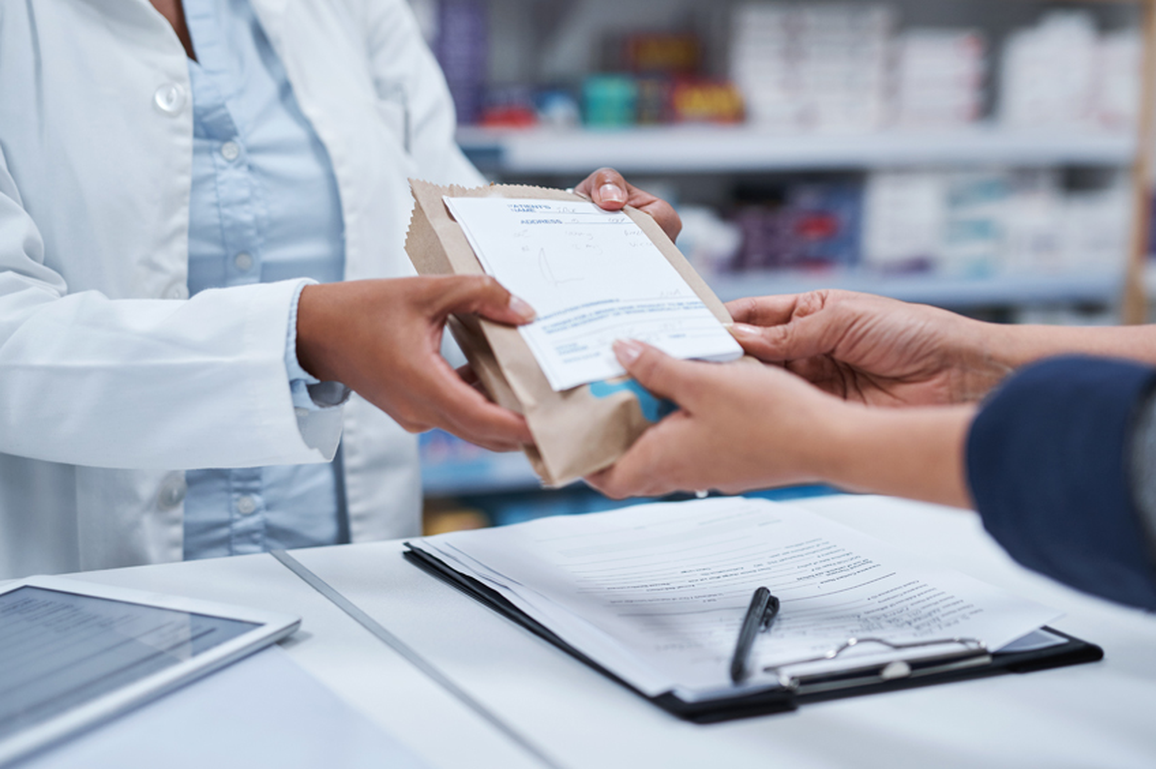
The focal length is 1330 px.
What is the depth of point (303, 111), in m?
0.970
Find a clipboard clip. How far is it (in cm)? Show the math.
Pixel: (886, 668)
Opposite edges: (764, 671), (990, 652)
Size in the image = sqrt((990 - 764)^2 + (671 - 652)^2) = 227 px
Actual size: about 11.4 cm
Distance = focal length * actual size / size in the image = 1330 * 11.4 / 227 = 66.8 cm
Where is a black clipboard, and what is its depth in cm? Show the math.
Pixel: (774, 696)
Opposite edges: (404, 554), (1102, 657)
Size in the image = sqrt((1102 - 404)^2 + (657 - 554)^2) = 706 px
Actual size: about 35.8 cm
Distance = focal length * actual size / size in the image = 1330 * 35.8 / 706 = 67.4 cm
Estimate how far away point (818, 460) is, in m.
0.670
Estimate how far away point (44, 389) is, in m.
0.789
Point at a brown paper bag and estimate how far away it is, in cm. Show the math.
Pixel: (511, 362)
Opposite edges: (413, 179), (618, 457)
Size in the image = sqrt((618 - 413)^2 + (457 - 179)^2) = 345 px
Actual size: about 18.7 cm
Distance = focal length * actual size / size in the image = 1330 * 18.7 / 345 = 72.1 cm
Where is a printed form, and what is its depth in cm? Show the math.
Pixel: (710, 580)
Opposite edges: (416, 547), (1054, 612)
Size in the image = sqrt((1054 - 416)^2 + (612 - 547)^2) = 641 px
Actual size: about 36.9 cm
Distance = focal length * actual size / size in the image = 1330 * 36.9 / 641 = 76.6 cm
